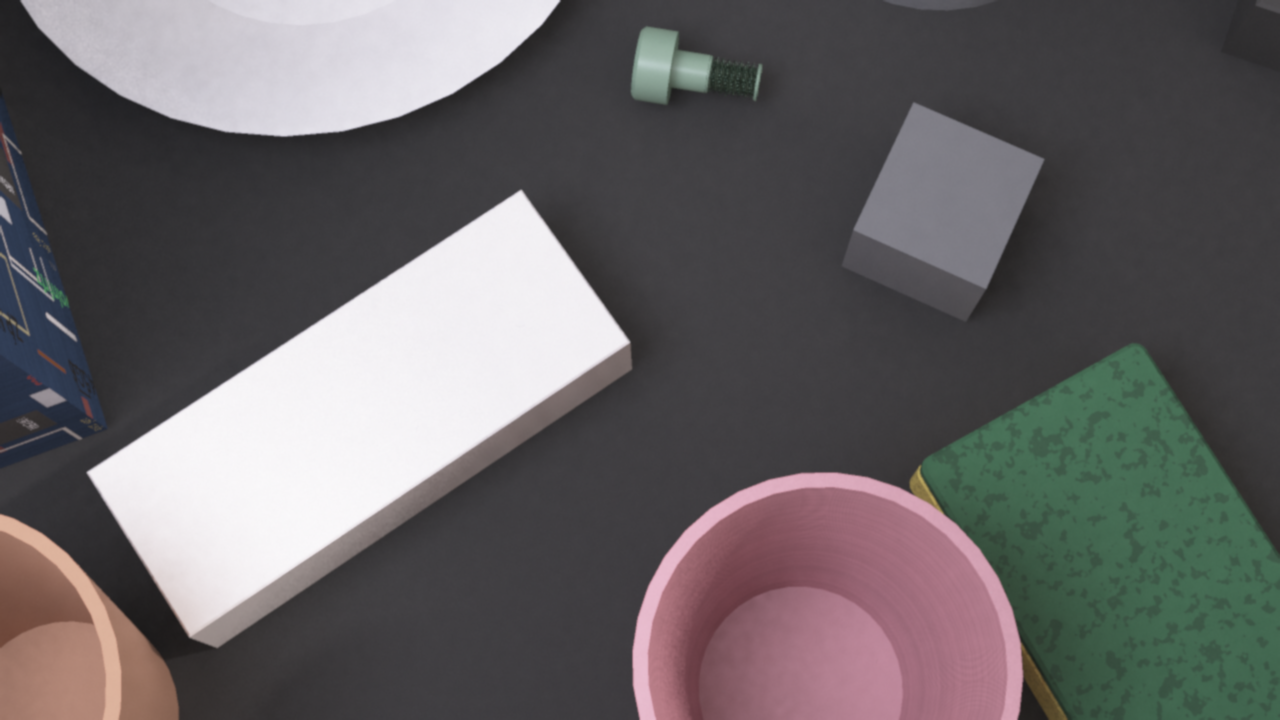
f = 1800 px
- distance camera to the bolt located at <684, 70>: 46 centimeters.
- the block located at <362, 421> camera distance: 42 centimeters.
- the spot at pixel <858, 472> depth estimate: 45 centimeters.
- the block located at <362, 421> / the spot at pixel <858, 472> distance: 12 centimeters.
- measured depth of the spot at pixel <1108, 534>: 42 centimeters.
